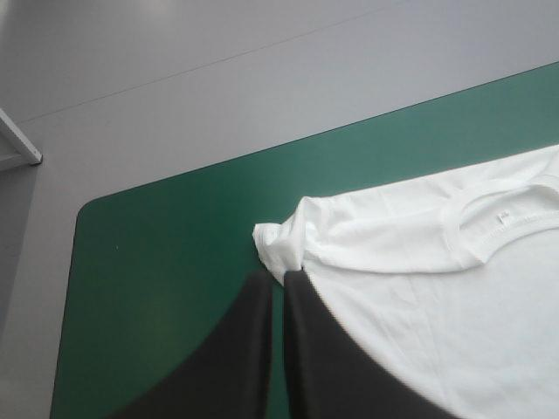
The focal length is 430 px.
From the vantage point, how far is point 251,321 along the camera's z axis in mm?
88

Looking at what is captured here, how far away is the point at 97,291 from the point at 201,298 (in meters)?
0.164

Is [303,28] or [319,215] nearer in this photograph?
[319,215]

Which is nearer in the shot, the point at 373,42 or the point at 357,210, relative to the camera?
the point at 357,210

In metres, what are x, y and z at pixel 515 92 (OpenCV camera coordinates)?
(0.389, -0.155, 0.709)

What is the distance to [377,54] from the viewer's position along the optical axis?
0.830m

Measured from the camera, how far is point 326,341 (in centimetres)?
8.1

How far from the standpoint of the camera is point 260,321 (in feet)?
0.291

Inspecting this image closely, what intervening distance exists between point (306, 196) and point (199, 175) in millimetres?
201

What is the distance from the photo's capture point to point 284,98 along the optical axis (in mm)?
807

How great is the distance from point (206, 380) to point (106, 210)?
2.376 ft

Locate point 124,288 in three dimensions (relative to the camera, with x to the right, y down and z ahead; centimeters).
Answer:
(-21.9, 14.6, 62.8)

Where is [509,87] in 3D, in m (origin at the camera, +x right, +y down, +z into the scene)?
(0.385, -0.166, 0.719)

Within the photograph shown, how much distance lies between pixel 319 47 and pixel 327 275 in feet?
1.675

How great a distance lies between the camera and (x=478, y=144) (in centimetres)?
65.9

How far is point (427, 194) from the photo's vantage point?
24.10 inches

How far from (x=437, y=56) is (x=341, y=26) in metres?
0.220

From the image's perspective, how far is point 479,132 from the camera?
2.209 ft

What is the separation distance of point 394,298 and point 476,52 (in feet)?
1.633

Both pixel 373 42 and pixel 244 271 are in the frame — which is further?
pixel 373 42

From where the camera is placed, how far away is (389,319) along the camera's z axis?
51.6 centimetres
